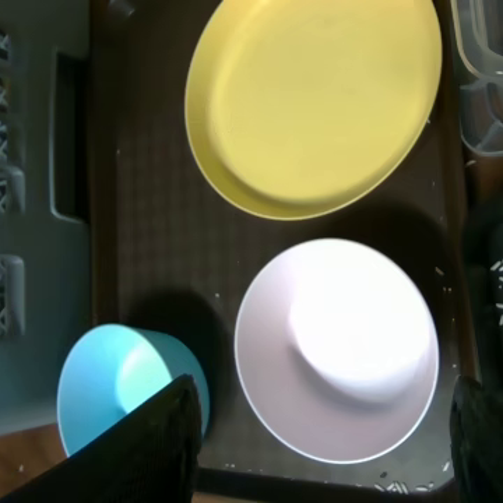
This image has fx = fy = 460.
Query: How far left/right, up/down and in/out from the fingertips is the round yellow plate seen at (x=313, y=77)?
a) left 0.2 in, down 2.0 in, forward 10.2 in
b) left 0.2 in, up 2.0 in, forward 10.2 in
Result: b)
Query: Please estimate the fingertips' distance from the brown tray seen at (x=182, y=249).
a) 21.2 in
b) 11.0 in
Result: b)
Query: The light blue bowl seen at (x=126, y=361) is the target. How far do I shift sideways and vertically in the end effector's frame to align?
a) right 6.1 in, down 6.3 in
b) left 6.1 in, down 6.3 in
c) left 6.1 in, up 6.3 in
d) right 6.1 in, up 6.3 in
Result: b)
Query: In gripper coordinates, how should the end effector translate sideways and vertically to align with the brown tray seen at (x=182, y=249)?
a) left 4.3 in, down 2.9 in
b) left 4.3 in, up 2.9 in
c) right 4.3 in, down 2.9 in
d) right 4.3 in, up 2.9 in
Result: a)
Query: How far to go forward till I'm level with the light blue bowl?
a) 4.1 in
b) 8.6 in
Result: b)
